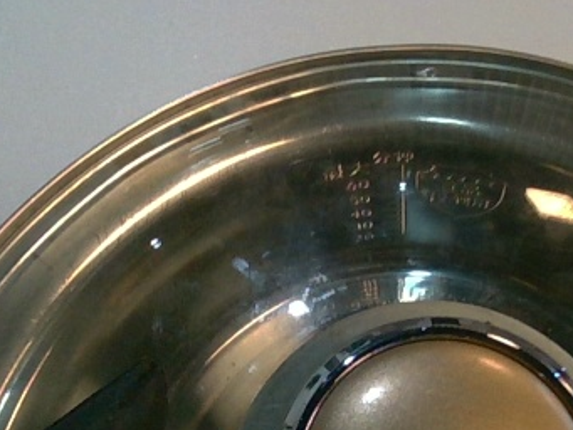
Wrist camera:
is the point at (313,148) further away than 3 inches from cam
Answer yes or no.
yes
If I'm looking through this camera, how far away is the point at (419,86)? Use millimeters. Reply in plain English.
The camera sees the point at (419,86) at a depth of 179 millimeters.
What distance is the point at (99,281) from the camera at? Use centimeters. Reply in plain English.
From the viewpoint of this photo, the point at (99,281) is 17.2 centimeters away.
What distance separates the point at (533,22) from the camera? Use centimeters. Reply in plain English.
The distance from the camera to the point at (533,22) is 37.7 centimeters.
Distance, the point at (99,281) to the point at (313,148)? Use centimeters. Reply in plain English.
The Euclidean distance from the point at (99,281) to the point at (313,148) measures 6.4 centimeters.
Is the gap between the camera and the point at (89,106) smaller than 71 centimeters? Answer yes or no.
yes
